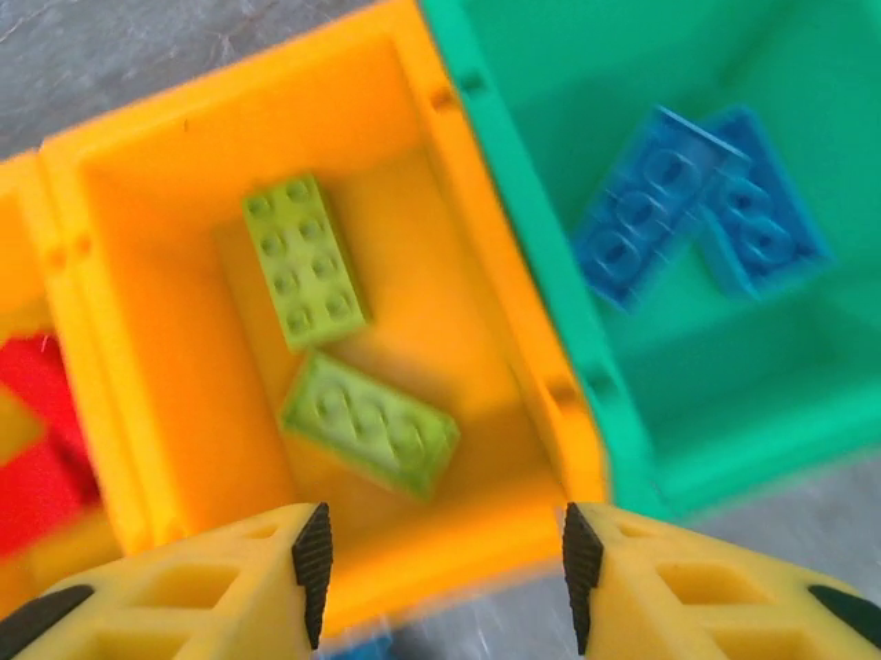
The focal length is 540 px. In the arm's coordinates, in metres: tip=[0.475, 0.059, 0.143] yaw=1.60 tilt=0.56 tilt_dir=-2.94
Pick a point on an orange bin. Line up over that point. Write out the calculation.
Orange bin: pixel (350, 103)
Where the gripper would land: (481, 442)
Offset right in the image ≈ -0.040 m
Offset up in the image ≈ 0.117 m
Image right, in the arm's axes = (cos(yaw), sin(yaw)) = (cos(1.60), sin(1.60)) = (-0.029, 1.000)
Image up, in the arm's axes = (-sin(yaw), cos(yaw)) = (-1.000, -0.029)
Move = offset right × image right + offset up × image up = -0.040 × (-0.029, 1.000) + 0.117 × (-1.000, -0.029) = (-0.116, -0.043) m
New position = tip + move = (0.475, 0.059) + (-0.116, -0.043) = (0.359, 0.016) m
Length of the move = √((-0.116)² + (-0.043)²) = 0.124 m
Lined up already (within 0.02 m)? 0.124 ≥ 0.02, so no
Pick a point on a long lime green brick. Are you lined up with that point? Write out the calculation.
Long lime green brick: pixel (383, 432)
Where the gripper would land: (481, 442)
Offset right in the image ≈ -0.036 m
Offset up in the image ≈ 0.005 m
Image right, in the arm's axes = (cos(yaw), sin(yaw)) = (cos(1.60), sin(1.60)) = (-0.029, 1.000)
Image up, in the arm's axes = (-sin(yaw), cos(yaw)) = (-1.000, -0.029)
Move = offset right × image right + offset up × image up = -0.036 × (-0.029, 1.000) + 0.005 × (-1.000, -0.029) = (-0.004, -0.036) m
New position = tip + move = (0.475, 0.059) + (-0.004, -0.036) = (0.471, 0.023) m
Length of the move = √((-0.004)² + (-0.036)²) = 0.036 m
Lined up (within 0.02 m)? 0.036 ≥ 0.02, so no
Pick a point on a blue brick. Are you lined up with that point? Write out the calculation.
Blue brick: pixel (643, 216)
Where the gripper would land: (481, 442)
Offset right in the image ≈ 0.059 m
Offset up in the image ≈ 0.081 m
Image right, in the arm's axes = (cos(yaw), sin(yaw)) = (cos(1.60), sin(1.60)) = (-0.029, 1.000)
Image up, in the arm's axes = (-sin(yaw), cos(yaw)) = (-1.000, -0.029)
Move = offset right × image right + offset up × image up = 0.059 × (-0.029, 1.000) + 0.081 × (-1.000, -0.029) = (-0.083, 0.057) m
New position = tip + move = (0.475, 0.059) + (-0.083, 0.057) = (0.392, 0.116) m
Length of the move = √((-0.083)² + 0.057²) = 0.101 m
Lined up (within 0.02 m)? 0.101 ≥ 0.02, so no
